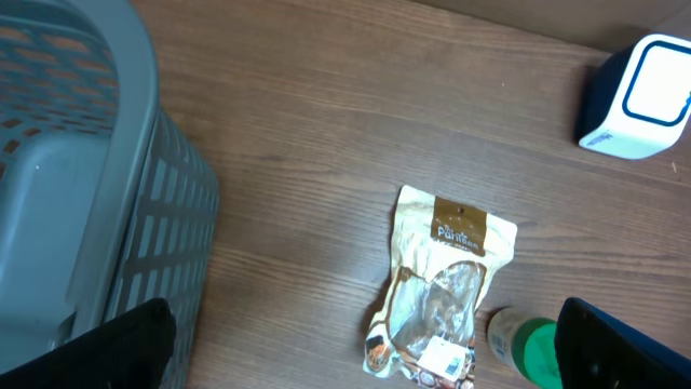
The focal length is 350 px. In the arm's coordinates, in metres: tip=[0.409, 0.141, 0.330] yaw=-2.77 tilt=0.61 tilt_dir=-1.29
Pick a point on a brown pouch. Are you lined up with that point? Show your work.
Brown pouch: pixel (443, 283)
Going straight down, the gripper lands at: (329, 263)
Error right in the image ≈ 0.134 m
Error up in the image ≈ -0.021 m
Image right, in the arm's axes = (cos(yaw), sin(yaw)) = (cos(-2.77), sin(-2.77)) = (-0.932, -0.363)
Image up, in the arm's axes = (-sin(yaw), cos(yaw)) = (0.363, -0.932)
Move = error right * image right + error up * image up = 0.134 * (-0.932, -0.363) + (-0.021) * (0.363, -0.932) = (-0.133, -0.029) m
Target = tip + move = (0.409, 0.141) + (-0.133, -0.029) = (0.276, 0.112) m
Distance to move = sqrt((-0.133)^2 + (-0.029)^2) = 0.136 m
Lined up (within 0.02 m)? 0.136 >= 0.02, so no
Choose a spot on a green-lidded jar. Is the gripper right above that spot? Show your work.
Green-lidded jar: pixel (531, 347)
Going straight down, the gripper lands at: (329, 263)
Error right in the image ≈ 0.199 m
Error up in the image ≈ -0.075 m
Image right, in the arm's axes = (cos(yaw), sin(yaw)) = (cos(-2.77), sin(-2.77)) = (-0.932, -0.363)
Image up, in the arm's axes = (-sin(yaw), cos(yaw)) = (0.363, -0.932)
Move = error right * image right + error up * image up = 0.199 * (-0.932, -0.363) + (-0.075) * (0.363, -0.932) = (-0.213, -0.002) m
Target = tip + move = (0.409, 0.141) + (-0.213, -0.002) = (0.196, 0.139) m
Distance to move = sqrt((-0.213)^2 + (-0.002)^2) = 0.213 m
Lined up (within 0.02 m)? 0.213 >= 0.02, so no
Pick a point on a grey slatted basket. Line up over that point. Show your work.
Grey slatted basket: pixel (75, 184)
Going straight down, the gripper lands at: (329, 263)
Error right in the image ≈ -0.300 m
Error up in the image ≈ 0.089 m
Image right, in the arm's axes = (cos(yaw), sin(yaw)) = (cos(-2.77), sin(-2.77)) = (-0.932, -0.363)
Image up, in the arm's axes = (-sin(yaw), cos(yaw)) = (0.363, -0.932)
Move = error right * image right + error up * image up = -0.300 * (-0.932, -0.363) + 0.089 * (0.363, -0.932) = (0.312, 0.026) m
Target = tip + move = (0.409, 0.141) + (0.312, 0.026) = (0.721, 0.167) m
Distance to move = sqrt(0.312^2 + 0.026^2) = 0.313 m
Lined up before moving (within 0.02 m)? 0.313 >= 0.02, so no
